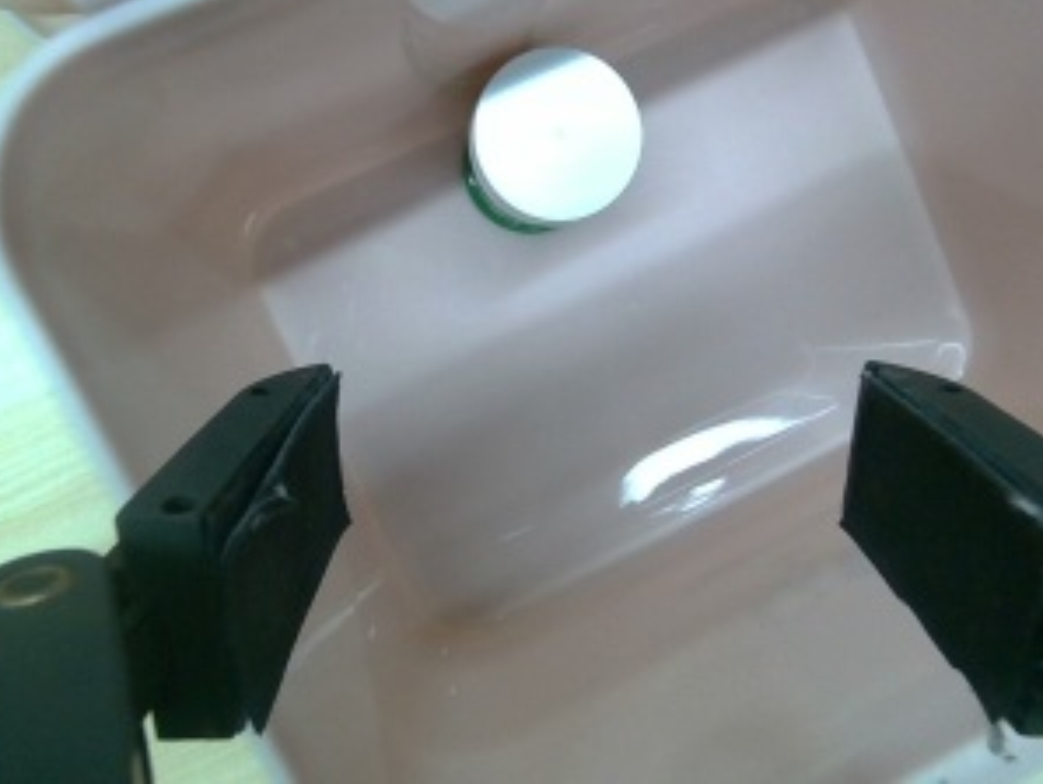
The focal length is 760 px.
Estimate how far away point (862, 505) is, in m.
0.098
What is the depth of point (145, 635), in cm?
6.7
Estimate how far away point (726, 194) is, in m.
0.240
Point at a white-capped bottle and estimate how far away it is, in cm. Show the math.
Pixel: (554, 138)
Edges: (554, 47), (554, 225)
Size in the image = 225 - 47 = 178 px
Physical size ≈ 4.1 cm
Depth = focal length × physical size / size in the image = 760 × 4.1 / 178 = 17.5 cm
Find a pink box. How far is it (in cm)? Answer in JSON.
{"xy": [897, 155], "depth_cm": 24.6}
